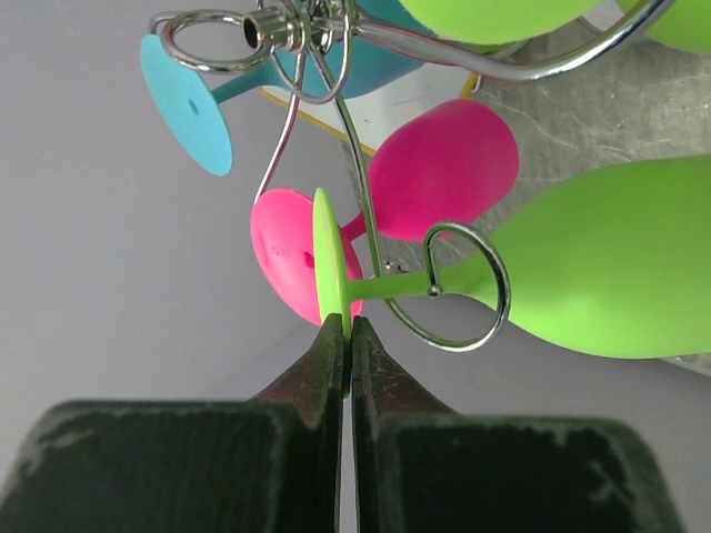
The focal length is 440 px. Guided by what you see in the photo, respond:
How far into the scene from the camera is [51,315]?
0.527m

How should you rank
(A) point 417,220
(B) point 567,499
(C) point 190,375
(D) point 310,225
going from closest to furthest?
(B) point 567,499 → (D) point 310,225 → (A) point 417,220 → (C) point 190,375

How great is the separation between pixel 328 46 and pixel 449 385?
47.8 centimetres

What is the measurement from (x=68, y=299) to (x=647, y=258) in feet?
1.968

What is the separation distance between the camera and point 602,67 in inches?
14.75

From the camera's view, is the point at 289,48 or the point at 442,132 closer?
the point at 289,48

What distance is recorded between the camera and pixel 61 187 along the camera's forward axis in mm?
504

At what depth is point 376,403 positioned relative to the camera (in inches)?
3.01

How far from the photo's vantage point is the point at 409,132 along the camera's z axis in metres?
0.252

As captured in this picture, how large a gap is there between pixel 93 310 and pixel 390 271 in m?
0.479

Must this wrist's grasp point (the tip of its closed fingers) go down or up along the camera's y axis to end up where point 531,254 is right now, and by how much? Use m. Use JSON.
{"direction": "up", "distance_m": 0.024}

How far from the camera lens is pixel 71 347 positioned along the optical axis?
0.548 metres

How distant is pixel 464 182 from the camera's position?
24.9cm

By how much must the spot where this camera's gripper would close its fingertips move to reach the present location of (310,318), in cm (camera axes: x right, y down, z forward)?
(-2.5, 0.7, 8.5)

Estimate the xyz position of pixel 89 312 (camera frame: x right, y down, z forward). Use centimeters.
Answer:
(-33.9, 5.5, 55.2)

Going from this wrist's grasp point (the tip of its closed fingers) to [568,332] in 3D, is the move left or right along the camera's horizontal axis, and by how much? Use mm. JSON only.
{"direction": "right", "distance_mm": 74}

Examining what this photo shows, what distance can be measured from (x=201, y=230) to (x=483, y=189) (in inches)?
18.32

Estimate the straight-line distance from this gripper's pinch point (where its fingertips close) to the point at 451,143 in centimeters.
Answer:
14.3

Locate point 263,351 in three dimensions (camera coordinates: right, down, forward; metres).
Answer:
(-0.151, 0.137, 0.727)

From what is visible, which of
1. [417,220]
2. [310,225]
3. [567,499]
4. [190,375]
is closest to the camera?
[567,499]

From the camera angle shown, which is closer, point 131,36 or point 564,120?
point 564,120

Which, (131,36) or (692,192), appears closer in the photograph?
(692,192)

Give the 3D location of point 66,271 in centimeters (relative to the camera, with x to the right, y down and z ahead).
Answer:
(-35.2, 0.3, 52.6)

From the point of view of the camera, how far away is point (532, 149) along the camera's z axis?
1.520ft

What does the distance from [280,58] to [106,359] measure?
50.0cm

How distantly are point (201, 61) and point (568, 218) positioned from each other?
0.129m

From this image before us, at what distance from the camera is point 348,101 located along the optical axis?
466mm
